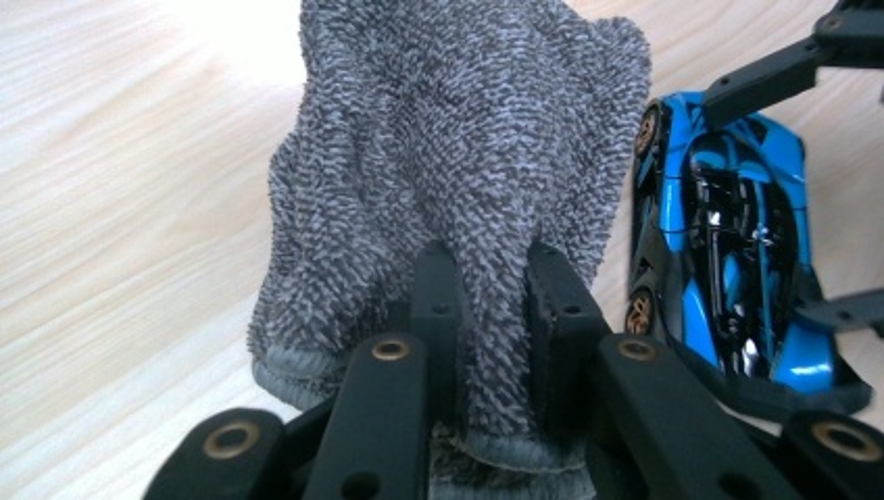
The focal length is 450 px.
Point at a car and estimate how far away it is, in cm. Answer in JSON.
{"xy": [722, 276], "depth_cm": 16.1}
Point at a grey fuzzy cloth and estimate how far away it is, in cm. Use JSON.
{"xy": [459, 140], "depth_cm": 8.5}
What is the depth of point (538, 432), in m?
0.08
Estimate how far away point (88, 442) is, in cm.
14.7
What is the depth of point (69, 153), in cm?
18.4
